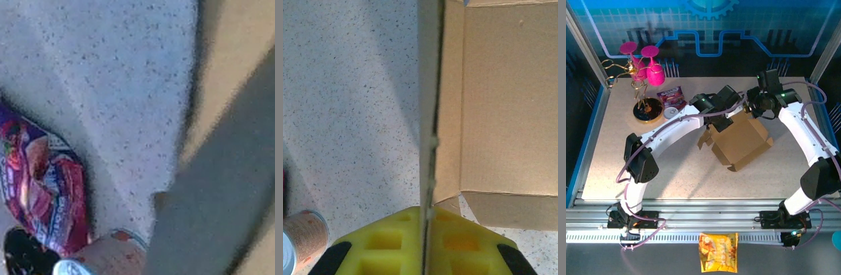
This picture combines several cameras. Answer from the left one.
- Depth of the spot at pixel (40, 59) from the viewer (millimeters)?
- Close to 484 millimetres.
- So how far away from us is the spot at pixel (187, 57) in this picture (millimeters)?
- The depth is 369 millimetres.
- Nearer to camera: the spot at pixel (48, 86), or the spot at pixel (155, 22)?
- The spot at pixel (155, 22).
- For the log: distance between the spot at pixel (165, 118) and the spot at pixel (48, 86) (millimeters)?
- The distance is about 138 millimetres.
- distance camera the spot at pixel (145, 59)
Use millimeters.
- Depth: 395 millimetres.
- What's the distance to the spot at pixel (95, 261) from the camera position (millimeters)?
- I'd say 434 millimetres.
- How far off is the spot at pixel (165, 118) from whoever took this picture (millimeters)?
- Its depth is about 399 millimetres.
